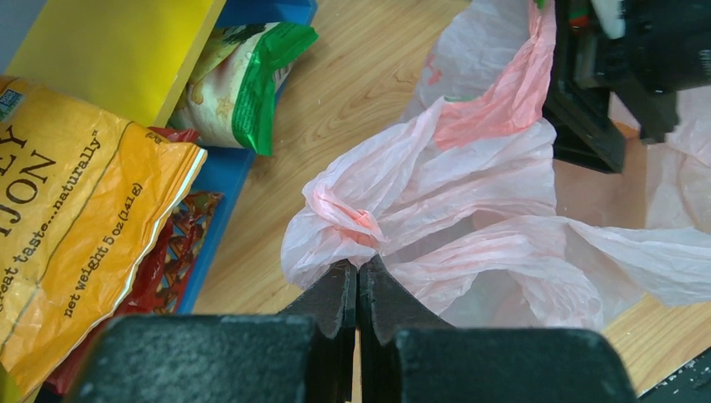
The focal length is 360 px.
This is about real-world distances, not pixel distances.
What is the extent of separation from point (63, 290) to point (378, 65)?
361 mm

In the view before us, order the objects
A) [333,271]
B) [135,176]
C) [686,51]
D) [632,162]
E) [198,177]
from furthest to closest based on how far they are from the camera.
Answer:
[198,177] → [632,162] → [135,176] → [686,51] → [333,271]

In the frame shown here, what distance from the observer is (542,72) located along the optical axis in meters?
0.152

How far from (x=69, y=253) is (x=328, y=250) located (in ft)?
0.680

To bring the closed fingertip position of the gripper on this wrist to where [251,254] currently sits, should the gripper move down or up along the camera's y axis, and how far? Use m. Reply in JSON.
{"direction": "down", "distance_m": 0.037}

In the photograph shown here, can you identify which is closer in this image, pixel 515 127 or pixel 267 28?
pixel 515 127

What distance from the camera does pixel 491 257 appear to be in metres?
0.141

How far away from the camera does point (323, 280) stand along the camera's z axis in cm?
9.9

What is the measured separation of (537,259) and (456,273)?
0.123 ft

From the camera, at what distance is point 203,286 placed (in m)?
0.397

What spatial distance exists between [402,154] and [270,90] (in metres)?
0.277

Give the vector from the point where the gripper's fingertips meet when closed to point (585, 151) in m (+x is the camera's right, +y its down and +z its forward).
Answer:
(0.135, -0.049, 0.066)

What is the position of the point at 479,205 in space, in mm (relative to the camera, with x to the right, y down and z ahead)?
(45, 0, 141)

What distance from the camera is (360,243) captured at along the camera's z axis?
0.371 ft

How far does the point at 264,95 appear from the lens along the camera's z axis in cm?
35.2

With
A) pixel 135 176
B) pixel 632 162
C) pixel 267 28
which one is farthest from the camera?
pixel 267 28

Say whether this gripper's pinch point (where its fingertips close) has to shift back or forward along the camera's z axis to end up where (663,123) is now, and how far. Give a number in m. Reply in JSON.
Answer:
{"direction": "forward", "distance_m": 0.024}

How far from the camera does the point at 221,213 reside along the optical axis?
0.402m

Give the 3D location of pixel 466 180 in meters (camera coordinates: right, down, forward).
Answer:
(0.040, -0.010, 0.140)

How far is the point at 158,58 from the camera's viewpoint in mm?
307

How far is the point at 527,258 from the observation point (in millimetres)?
144

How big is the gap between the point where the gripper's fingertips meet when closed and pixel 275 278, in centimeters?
25.6

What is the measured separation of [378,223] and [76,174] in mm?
228

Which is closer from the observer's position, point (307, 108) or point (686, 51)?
point (686, 51)

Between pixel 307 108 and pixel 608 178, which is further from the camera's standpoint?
pixel 307 108

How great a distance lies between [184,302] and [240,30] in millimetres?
289

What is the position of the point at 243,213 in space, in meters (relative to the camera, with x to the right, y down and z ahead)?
(-0.134, 0.010, 0.410)
